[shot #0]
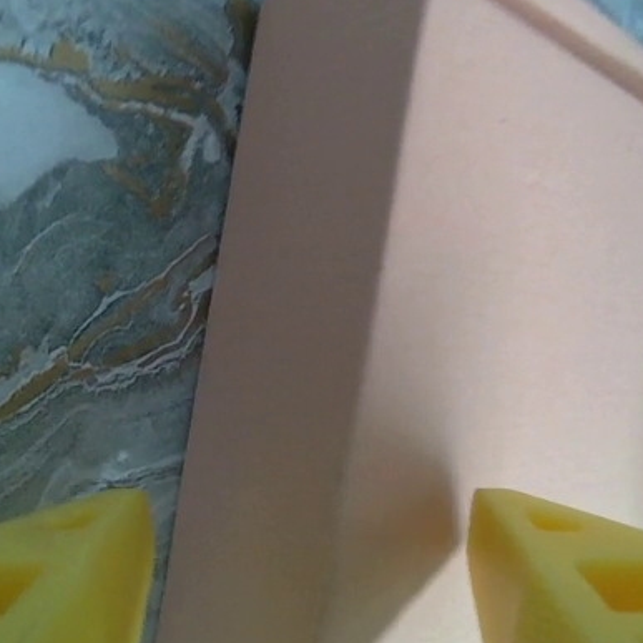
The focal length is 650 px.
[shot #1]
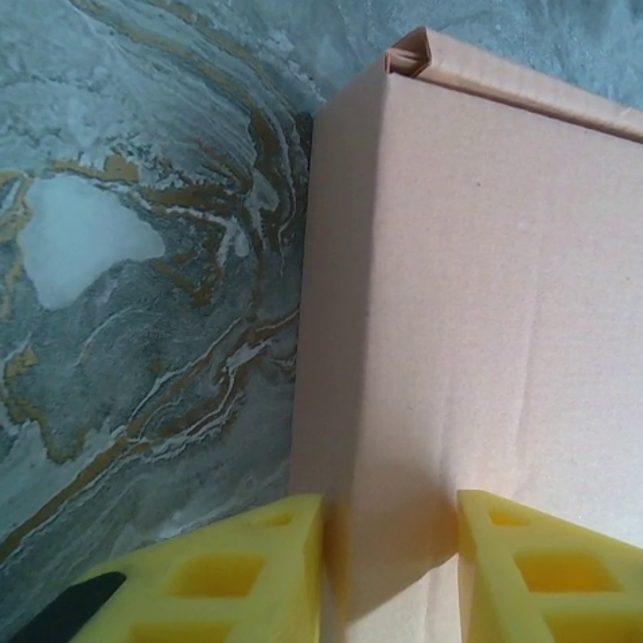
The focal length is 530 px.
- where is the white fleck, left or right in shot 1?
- left
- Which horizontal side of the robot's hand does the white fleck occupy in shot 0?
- left
